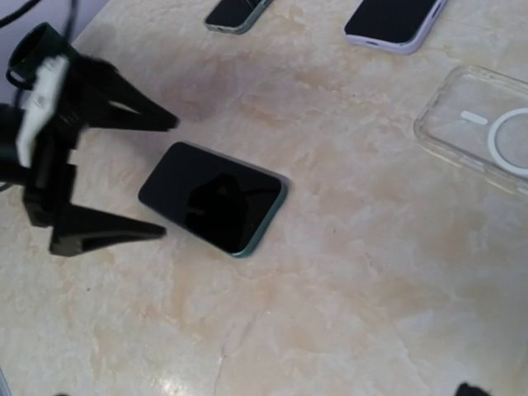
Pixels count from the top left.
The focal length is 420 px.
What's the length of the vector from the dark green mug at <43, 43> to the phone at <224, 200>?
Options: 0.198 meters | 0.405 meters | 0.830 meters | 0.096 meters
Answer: 0.405 meters
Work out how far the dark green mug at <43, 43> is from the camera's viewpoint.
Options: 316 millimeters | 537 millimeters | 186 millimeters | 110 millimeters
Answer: 537 millimeters
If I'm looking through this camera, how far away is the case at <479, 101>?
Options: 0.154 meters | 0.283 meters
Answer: 0.283 meters
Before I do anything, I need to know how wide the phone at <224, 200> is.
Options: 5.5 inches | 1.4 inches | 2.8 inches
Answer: 2.8 inches
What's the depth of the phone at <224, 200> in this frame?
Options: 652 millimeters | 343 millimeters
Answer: 343 millimeters
